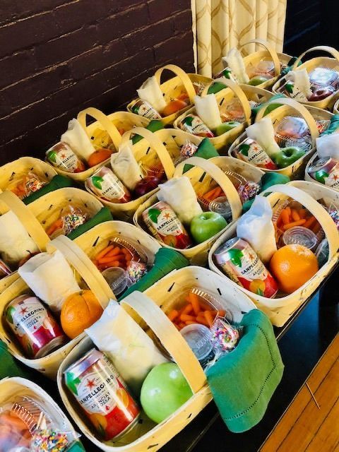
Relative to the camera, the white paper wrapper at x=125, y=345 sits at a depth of 0.92m.
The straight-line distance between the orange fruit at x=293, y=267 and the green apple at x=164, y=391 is 0.30m.
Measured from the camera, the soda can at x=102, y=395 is 0.89m away.
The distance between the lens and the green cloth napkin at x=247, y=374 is 0.90m.
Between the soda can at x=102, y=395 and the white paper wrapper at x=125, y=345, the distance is 0.07m.
